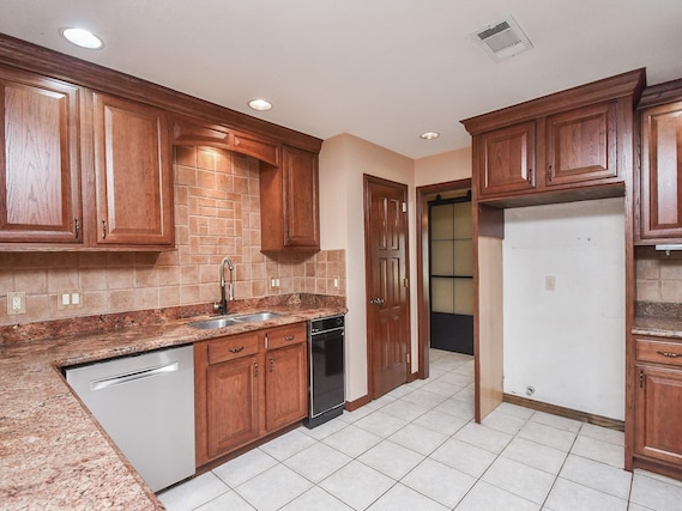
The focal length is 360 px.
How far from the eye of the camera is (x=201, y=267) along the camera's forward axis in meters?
2.96

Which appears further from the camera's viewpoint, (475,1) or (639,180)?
(639,180)

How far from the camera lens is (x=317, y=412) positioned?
2.94m

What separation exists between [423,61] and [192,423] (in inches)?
101

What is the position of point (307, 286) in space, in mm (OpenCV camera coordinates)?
(-324, 306, 3551)

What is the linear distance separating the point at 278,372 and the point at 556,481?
196 centimetres

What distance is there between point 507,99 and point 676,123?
1.03m

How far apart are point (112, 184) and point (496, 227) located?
297 centimetres

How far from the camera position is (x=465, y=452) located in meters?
2.48

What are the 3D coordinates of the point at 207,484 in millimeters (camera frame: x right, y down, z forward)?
(-813, 1407, 2239)

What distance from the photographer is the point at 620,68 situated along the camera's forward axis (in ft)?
6.81

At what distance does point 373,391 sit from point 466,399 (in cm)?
91

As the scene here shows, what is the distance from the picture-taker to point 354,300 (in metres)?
3.27

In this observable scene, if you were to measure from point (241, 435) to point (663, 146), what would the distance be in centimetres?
341

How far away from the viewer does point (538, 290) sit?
314cm

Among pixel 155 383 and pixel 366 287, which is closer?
pixel 155 383

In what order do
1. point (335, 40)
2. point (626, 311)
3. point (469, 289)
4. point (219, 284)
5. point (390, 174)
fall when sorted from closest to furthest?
point (335, 40), point (626, 311), point (219, 284), point (390, 174), point (469, 289)

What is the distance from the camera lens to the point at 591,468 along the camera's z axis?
224 cm

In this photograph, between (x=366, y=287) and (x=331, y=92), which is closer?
(x=331, y=92)

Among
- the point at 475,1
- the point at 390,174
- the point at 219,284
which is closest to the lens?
the point at 475,1

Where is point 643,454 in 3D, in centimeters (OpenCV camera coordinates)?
(190, 125, 215)

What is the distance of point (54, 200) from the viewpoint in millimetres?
2021

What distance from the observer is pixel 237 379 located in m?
2.50
